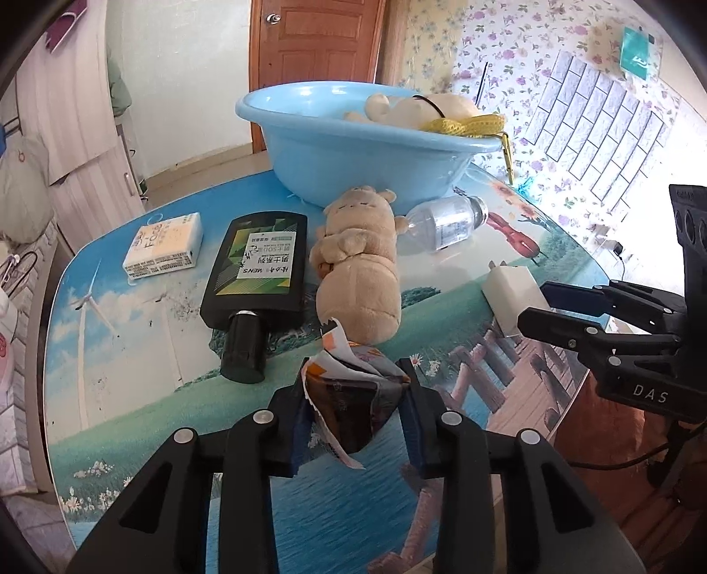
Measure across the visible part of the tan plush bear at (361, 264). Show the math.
True size: about 4.7 cm
Endpoints: (310, 263), (397, 266)
Apparent size = sqrt((397 - 310)^2 + (266 - 263)^2) = 87 px
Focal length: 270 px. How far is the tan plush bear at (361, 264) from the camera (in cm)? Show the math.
Distance from the camera = focal length * true size / apparent size = 270 * 4.7 / 87 = 14.6 cm
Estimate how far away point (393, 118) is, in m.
0.18
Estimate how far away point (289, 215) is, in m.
0.18
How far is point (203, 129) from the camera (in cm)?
114.8
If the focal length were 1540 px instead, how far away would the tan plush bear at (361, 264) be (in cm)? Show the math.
Distance from the camera = focal length * true size / apparent size = 1540 * 4.7 / 87 = 83.2 cm
